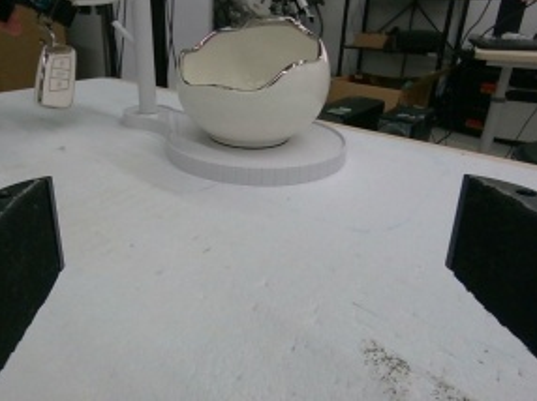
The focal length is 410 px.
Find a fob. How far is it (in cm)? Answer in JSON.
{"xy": [53, 87], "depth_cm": 40.2}
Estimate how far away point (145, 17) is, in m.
0.426
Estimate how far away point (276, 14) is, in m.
2.934
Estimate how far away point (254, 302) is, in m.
0.193
